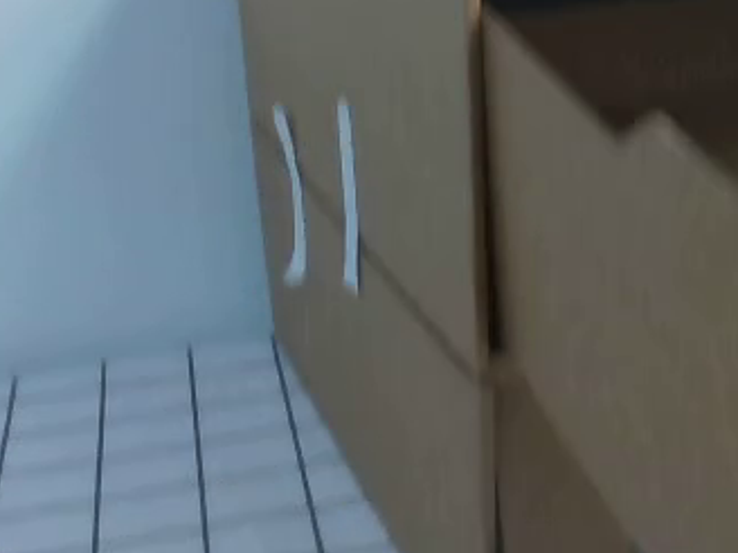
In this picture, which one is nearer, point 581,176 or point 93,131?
point 581,176

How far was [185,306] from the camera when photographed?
701mm

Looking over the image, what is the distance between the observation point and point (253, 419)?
639mm

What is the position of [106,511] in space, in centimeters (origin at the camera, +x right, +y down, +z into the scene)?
(-10.8, 9.7, 58.2)

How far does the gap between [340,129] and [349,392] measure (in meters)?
0.121

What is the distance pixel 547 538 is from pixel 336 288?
0.166m

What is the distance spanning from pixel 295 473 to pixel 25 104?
21.6 centimetres

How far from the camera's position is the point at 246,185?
26.71 inches

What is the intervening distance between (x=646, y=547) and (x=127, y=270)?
1.364 ft

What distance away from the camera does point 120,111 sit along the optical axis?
65.3 centimetres

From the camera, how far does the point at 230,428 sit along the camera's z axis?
2.075 ft

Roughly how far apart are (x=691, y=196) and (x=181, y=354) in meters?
0.473

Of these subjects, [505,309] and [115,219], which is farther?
[115,219]

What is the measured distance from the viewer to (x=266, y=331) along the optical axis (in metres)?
0.712

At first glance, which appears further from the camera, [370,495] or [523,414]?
[370,495]

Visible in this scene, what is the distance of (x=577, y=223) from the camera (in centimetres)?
32.1

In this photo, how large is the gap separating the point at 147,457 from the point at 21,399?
9.5 cm

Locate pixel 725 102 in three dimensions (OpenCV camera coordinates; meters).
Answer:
(0.144, -0.071, 0.543)

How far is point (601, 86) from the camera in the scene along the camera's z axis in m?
0.537

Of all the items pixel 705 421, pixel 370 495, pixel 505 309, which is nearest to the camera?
pixel 705 421

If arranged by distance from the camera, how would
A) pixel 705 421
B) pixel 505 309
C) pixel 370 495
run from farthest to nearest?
1. pixel 370 495
2. pixel 505 309
3. pixel 705 421

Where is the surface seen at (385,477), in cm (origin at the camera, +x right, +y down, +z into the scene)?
(0.7, 7.7, 52.9)

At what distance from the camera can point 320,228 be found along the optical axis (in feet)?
1.832
